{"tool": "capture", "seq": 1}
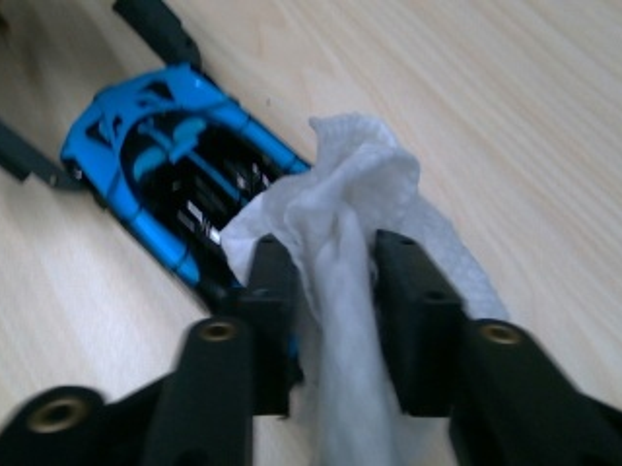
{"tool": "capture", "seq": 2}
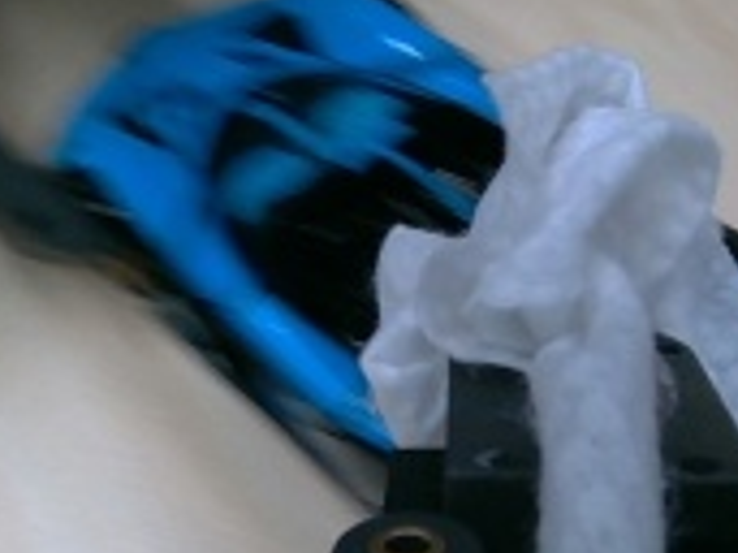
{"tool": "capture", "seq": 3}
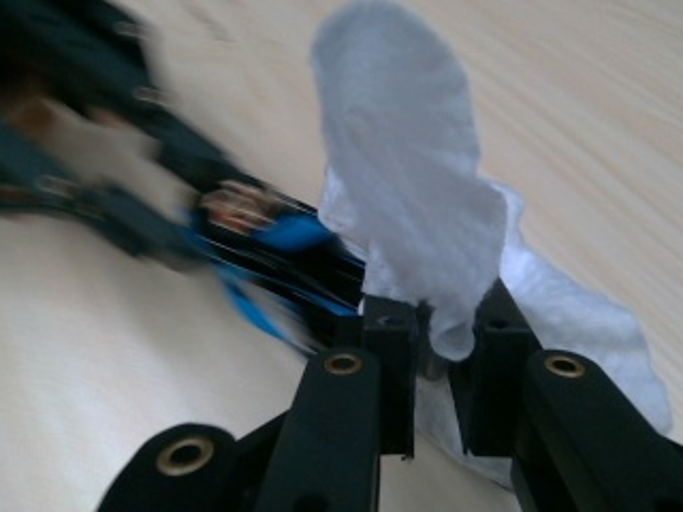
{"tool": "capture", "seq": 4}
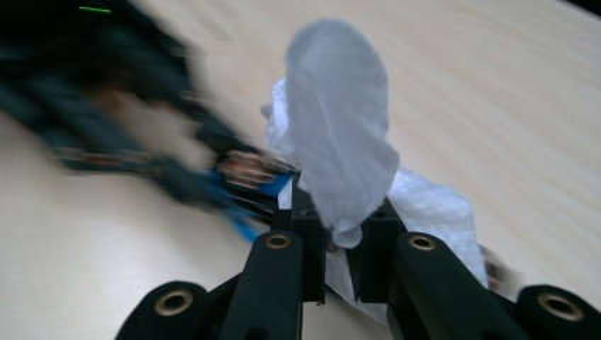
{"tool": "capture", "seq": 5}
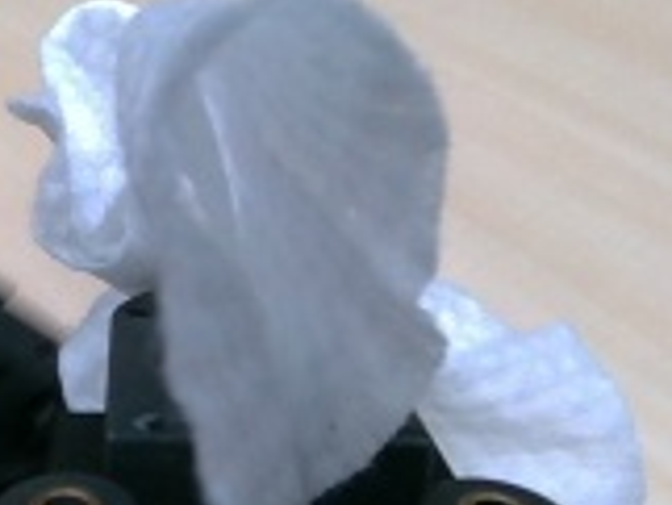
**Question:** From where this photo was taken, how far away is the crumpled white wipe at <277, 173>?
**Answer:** 85 millimeters

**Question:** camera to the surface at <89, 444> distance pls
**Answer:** 84 millimeters

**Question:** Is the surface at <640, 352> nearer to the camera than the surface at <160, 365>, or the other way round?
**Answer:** the surface at <160, 365>

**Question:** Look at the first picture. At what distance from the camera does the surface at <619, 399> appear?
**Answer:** 150 millimeters

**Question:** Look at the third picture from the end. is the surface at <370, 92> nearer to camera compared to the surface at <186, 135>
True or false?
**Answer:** true

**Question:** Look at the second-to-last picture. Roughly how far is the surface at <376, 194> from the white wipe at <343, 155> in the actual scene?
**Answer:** 14 millimeters

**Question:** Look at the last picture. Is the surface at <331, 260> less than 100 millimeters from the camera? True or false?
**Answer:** true

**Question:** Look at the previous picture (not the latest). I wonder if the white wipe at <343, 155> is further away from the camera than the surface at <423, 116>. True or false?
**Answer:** false

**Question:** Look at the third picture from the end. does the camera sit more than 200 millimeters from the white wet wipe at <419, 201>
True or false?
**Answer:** false

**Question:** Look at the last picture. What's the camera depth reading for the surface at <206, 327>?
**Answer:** 81 millimeters

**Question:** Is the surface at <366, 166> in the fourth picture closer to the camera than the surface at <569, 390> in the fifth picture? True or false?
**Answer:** true

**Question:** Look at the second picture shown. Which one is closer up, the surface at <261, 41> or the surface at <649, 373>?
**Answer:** the surface at <649, 373>

